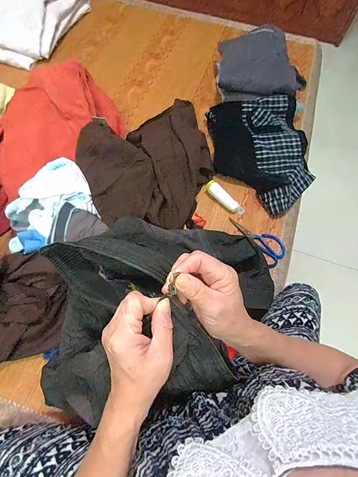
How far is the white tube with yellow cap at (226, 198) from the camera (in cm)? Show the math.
Edge pixels: (207, 182), (240, 214)
Real size ≈ 14.4 cm
Apparent size = √((240 − 207)² + (214 − 182)²) = 46 px
Focal length ≈ 260 px
Distance = focal length × real size / apparent size = 260 × 14.4 / 46 = 81.4 cm
